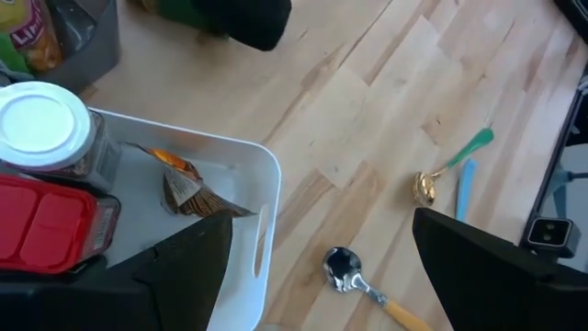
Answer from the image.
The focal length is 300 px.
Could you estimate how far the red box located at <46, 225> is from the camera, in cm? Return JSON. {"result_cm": 16.3}
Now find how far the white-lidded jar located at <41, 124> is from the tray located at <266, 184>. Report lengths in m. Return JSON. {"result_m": 0.142}
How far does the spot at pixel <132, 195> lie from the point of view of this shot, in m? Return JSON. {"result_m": 0.257}
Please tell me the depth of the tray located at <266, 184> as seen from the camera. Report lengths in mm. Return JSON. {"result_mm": 238}
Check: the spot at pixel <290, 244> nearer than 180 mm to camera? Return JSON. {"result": false}
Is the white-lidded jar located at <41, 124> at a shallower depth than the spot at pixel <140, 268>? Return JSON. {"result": false}
